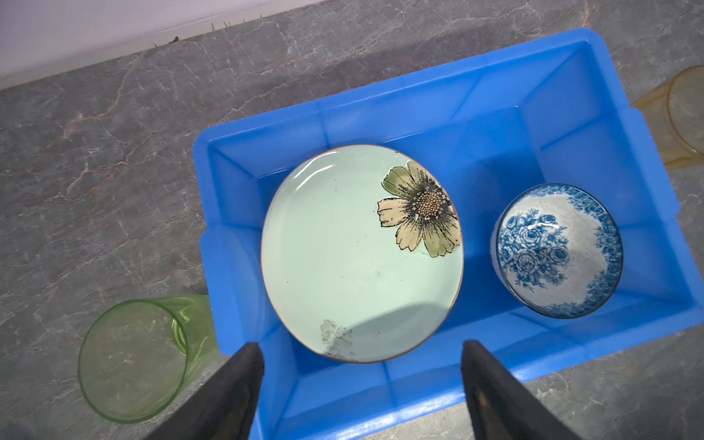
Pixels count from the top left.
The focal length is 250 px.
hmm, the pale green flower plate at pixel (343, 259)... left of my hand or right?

left

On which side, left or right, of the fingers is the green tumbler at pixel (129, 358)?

left

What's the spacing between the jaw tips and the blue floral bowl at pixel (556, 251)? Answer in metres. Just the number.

0.280

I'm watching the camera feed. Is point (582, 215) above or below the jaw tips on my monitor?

Above

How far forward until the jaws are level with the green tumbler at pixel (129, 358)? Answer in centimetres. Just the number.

6.5

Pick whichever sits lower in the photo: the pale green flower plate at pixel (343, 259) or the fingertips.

The fingertips

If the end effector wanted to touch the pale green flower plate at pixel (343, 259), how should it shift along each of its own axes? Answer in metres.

0.011 left, 0.063 down, 0.148 forward

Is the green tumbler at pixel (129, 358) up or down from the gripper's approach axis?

down

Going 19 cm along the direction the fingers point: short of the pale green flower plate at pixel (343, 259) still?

No

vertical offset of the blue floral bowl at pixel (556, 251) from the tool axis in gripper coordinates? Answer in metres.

0.065 down

